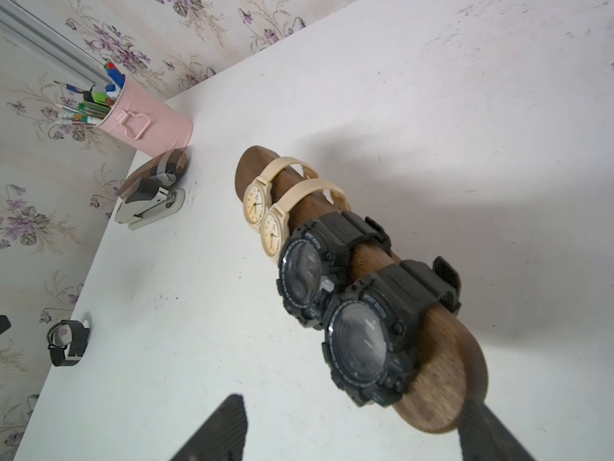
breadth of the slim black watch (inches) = 2.8
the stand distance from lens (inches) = 5.3
